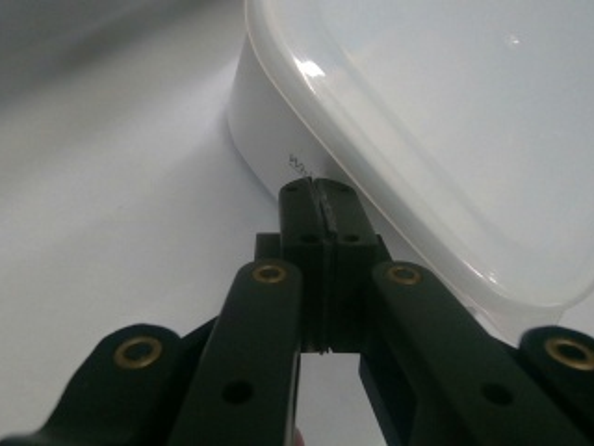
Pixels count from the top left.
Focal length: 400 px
Depth check: is the surface at x=49, y=201 in front of the surface at x=583, y=287 from the camera's point of view?
No.

Kindly provide the distance between the surface at x=49, y=201 and the surface at x=583, y=287. Measure in meters.
0.149 meters.

distance camera the surface at x=242, y=233
Measure in meters.
0.139 meters.

How far back from the lens is the surface at x=431, y=171 (meters)?
0.092 meters.

How far does the surface at x=589, y=73 lie from the point of view of this shot (meters)?
0.122 meters.

So how far away from us is the surface at x=232, y=244 in this picture (meters)?
0.137 meters.

